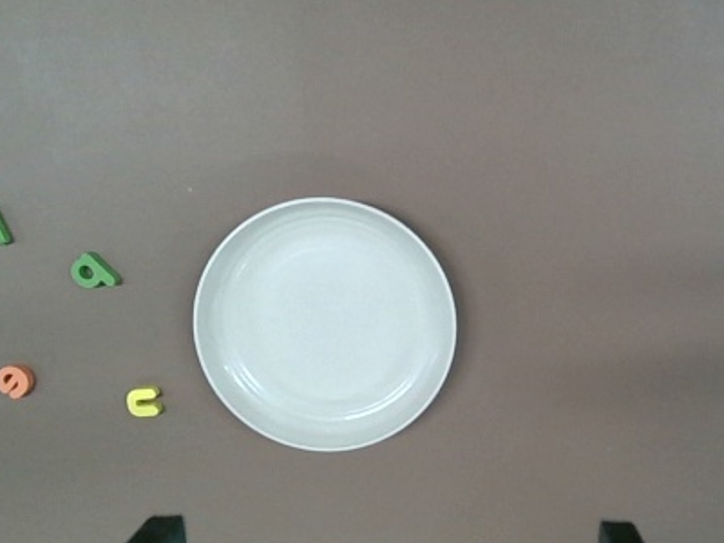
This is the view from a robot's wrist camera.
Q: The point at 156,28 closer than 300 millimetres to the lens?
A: No.
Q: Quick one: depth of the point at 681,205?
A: 512 millimetres.
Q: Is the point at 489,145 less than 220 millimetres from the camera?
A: No.
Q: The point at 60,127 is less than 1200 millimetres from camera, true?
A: Yes.
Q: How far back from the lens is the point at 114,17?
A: 537 millimetres.
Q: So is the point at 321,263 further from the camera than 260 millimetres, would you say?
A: Yes.
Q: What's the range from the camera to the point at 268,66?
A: 530 millimetres.
